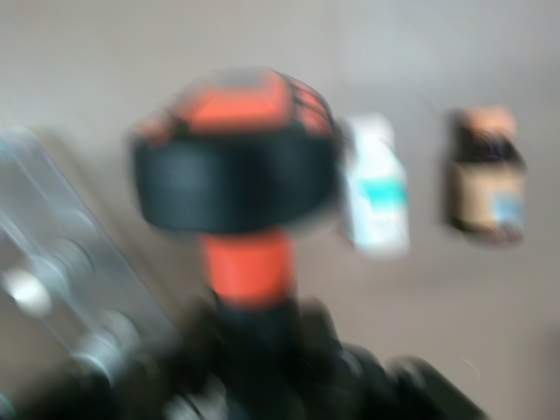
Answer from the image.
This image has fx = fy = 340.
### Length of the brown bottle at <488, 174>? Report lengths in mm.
99 millimeters.

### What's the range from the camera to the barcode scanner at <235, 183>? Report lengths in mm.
75 millimeters.

